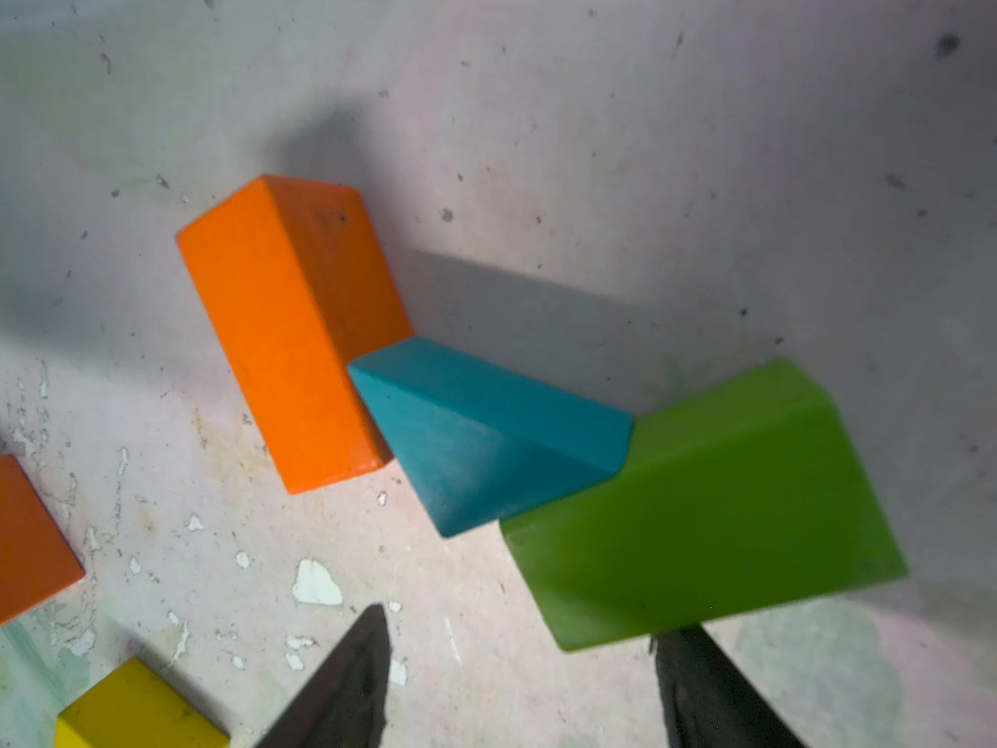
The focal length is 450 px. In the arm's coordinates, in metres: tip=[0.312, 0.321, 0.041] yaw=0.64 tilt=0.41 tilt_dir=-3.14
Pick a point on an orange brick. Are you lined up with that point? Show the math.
Orange brick: pixel (291, 327)
Spot straight below the gripper: (544, 537)
Offset right in the picture ≈ -0.050 m
Offset up in the picture ≈ 0.056 m
Picture right, in the arm's axes = (cos(yaw), sin(yaw)) = (cos(0.64), sin(0.64)) = (0.802, 0.597)
Picture up, in the arm's axes = (-sin(yaw), cos(yaw)) = (-0.597, 0.802)
Move = offset right * picture right + offset up * picture up = -0.050 * (0.802, 0.597) + 0.056 * (-0.597, 0.802) = (-0.074, 0.015) m
Goal = tip + move = (0.312, 0.321) + (-0.074, 0.015) = (0.238, 0.336) m
Distance to move = sqrt((-0.074)^2 + 0.015^2) = 0.076 m
Lined up (within 0.02 m)? 0.076 >= 0.02, so no
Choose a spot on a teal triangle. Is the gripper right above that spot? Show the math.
Teal triangle: pixel (482, 436)
Spot straight below the gripper: (544, 537)
Offset right in the picture ≈ -0.006 m
Offset up in the picture ≈ 0.038 m
Picture right, in the arm's axes = (cos(yaw), sin(yaw)) = (cos(0.64), sin(0.64)) = (0.802, 0.597)
Picture up, in the arm's axes = (-sin(yaw), cos(yaw)) = (-0.597, 0.802)
Move = offset right * picture right + offset up * picture up = -0.006 * (0.802, 0.597) + 0.038 * (-0.597, 0.802) = (-0.027, 0.027) m
Goal = tip + move = (0.312, 0.321) + (-0.027, 0.027) = (0.285, 0.348) m
Distance to move = sqrt((-0.027)^2 + 0.027^2) = 0.038 m
Lined up (within 0.02 m)? 0.038 >= 0.02, so no
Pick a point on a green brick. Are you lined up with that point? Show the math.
Green brick: pixel (702, 504)
Spot straight below the gripper: (544, 537)
Offset right in the picture ≈ 0.034 m
Offset up in the picture ≈ 0.032 m
Picture right, in the arm's axes = (cos(yaw), sin(yaw)) = (cos(0.64), sin(0.64)) = (0.802, 0.597)
Picture up, in the arm's axes = (-sin(yaw), cos(yaw)) = (-0.597, 0.802)
Move = offset right * picture right + offset up * picture up = 0.034 * (0.802, 0.597) + 0.032 * (-0.597, 0.802) = (0.008, 0.046) m
Goal = tip + move = (0.312, 0.321) + (0.008, 0.046) = (0.320, 0.367) m
Distance to move = sqrt(0.008^2 + 0.046^2) = 0.047 m
Lined up (within 0.02 m)? 0.047 >= 0.02, so no
